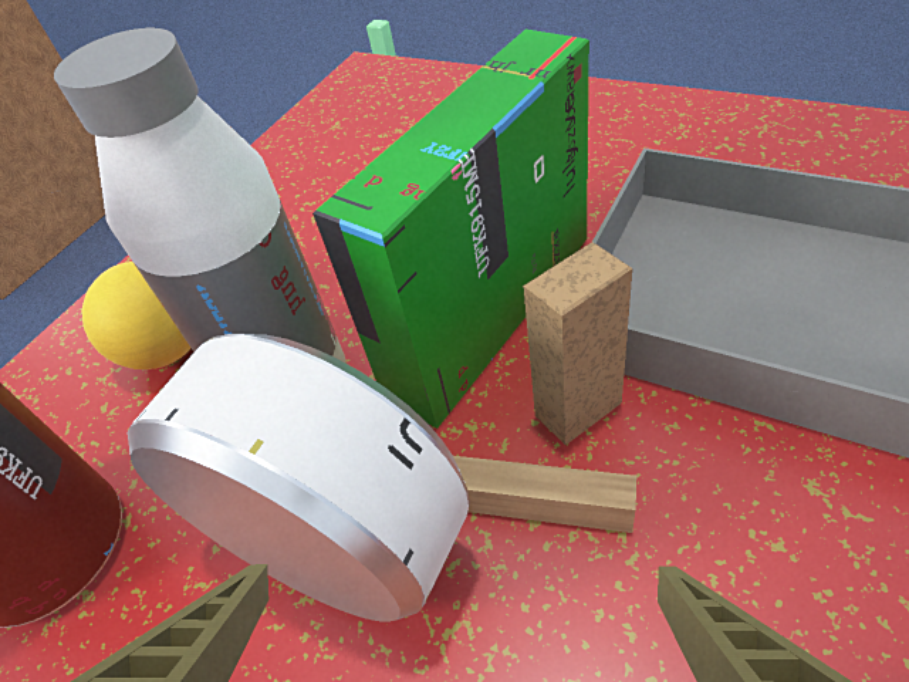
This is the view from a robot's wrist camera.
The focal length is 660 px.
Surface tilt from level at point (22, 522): 90 deg
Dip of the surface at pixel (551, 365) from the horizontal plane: 90 deg
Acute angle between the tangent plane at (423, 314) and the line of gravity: 0 deg
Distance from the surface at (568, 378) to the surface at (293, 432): 3.5 in
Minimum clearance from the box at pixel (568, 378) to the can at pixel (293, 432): 1.7 in
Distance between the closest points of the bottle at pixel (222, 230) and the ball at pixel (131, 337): 0.5 in
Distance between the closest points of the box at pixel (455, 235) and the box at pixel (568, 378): 1.1 in
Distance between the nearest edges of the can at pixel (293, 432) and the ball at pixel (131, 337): 2.4 in
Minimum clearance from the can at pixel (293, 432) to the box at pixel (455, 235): 1.3 in
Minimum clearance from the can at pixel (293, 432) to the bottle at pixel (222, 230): 0.7 in
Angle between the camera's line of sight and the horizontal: 48 deg
